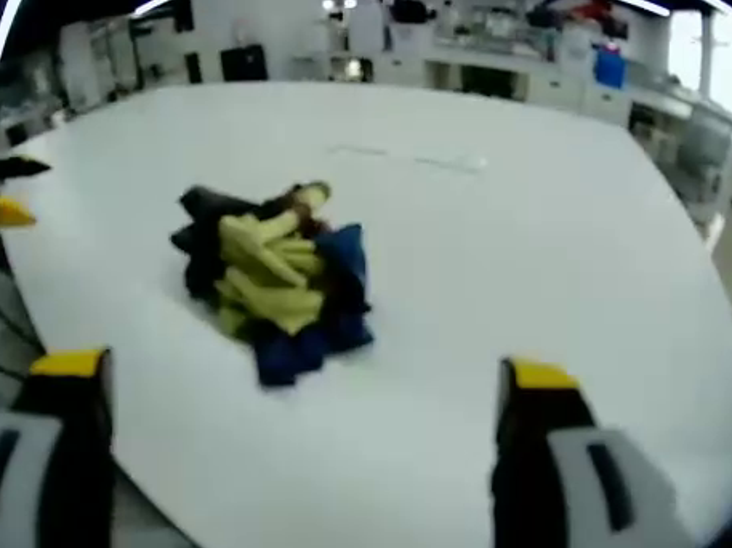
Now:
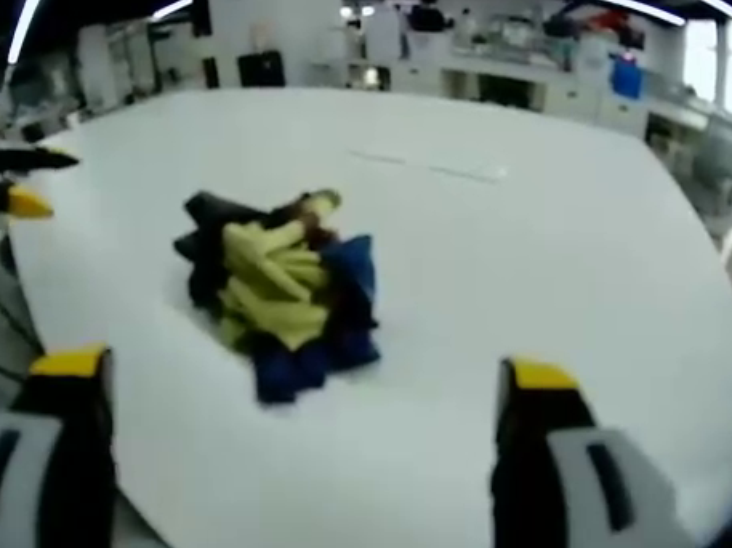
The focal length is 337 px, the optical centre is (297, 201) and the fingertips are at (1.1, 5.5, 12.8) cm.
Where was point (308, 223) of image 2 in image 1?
[301, 213]
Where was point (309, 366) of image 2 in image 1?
[308, 349]
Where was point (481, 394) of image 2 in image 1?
[479, 387]
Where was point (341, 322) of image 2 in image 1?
[337, 307]
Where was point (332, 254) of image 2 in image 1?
[325, 242]
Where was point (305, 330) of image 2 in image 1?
[302, 315]
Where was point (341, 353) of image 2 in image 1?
[337, 336]
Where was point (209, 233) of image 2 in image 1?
[204, 225]
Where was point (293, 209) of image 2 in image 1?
[286, 200]
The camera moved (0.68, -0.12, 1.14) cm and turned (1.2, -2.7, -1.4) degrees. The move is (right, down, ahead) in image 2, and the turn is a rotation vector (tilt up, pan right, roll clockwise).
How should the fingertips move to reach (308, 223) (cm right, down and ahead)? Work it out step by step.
Same point in image 1: (301, 213)
Lens distortion: small
With the camera's turn undone = (301, 213) rotated by (-1.2, 2.7, 1.4) degrees = (317, 220)
Shift in x = 317 - 308 = 9 px, too small to triangulate
Depth ≈ 25.5 cm
Right of the camera = (x - centre x) * depth / focal length = (308 - 297) * 25.5 / 337 = 0.8 cm
Down from the camera = (y - centre y) * depth / focal length = (223 - 201) * 25.5 / 337 = 1.7 cm
From the fingertips = (right, down, depth) - fingertips = (0.8, 1.7, 25.5) - (1.1, 5.5, 12.8) = (-0.3, -3.8, 12.7) cm
Between the fingers? no
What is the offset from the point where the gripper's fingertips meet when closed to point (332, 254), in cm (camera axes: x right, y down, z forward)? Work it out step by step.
Same point in image 1: (325, 242)
Lens distortion: small
With the camera's turn undone = (325, 242) rotated by (-1.2, 2.7, 1.4) degrees = (340, 250)
Shift in x = 340 - 332 = 8 px, too small to triangulate
Depth ≈ 23.8 cm
Right of the camera = (x - centre x) * depth / focal length = (332 - 297) * 23.8 / 337 = 2.5 cm
Down from the camera = (y - centre y) * depth / focal length = (254 - 201) * 23.8 / 337 = 3.7 cm
From the fingertips = (right, down, depth) - fingertips = (2.5, 3.7, 23.8) - (1.1, 5.5, 12.8) = (1.4, -1.8, 11.0) cm
Between the fingers? no
